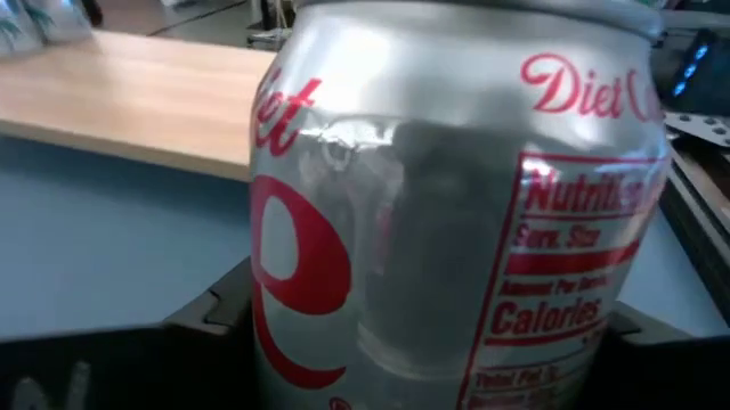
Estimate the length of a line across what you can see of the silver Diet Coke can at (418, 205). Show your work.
True size ≈ 6.3 cm
Opposite edges: (251, 205), (655, 205)
Size in the image = 655 - 251 = 404 px
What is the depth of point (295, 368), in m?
0.062
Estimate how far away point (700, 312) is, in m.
0.189
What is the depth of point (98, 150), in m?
0.247
